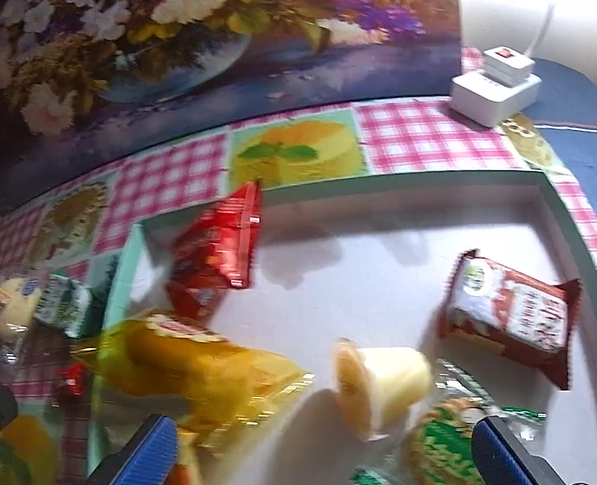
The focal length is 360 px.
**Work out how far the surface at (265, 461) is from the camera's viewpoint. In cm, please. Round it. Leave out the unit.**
15

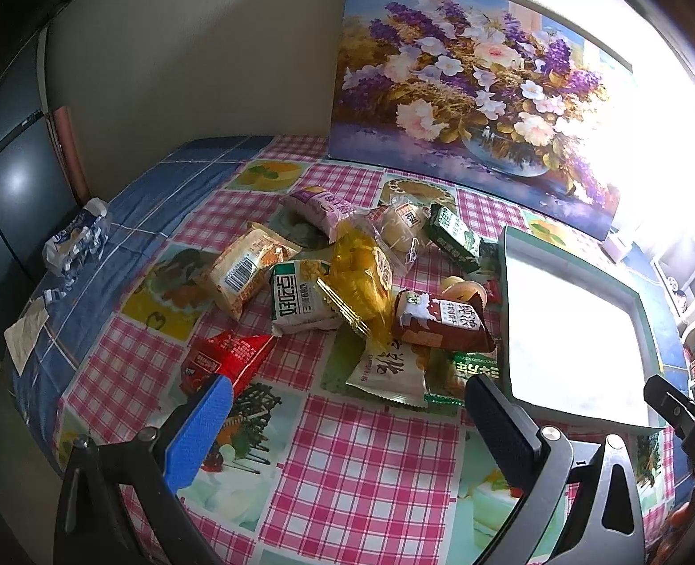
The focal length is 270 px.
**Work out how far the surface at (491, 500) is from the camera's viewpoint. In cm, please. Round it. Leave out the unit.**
14

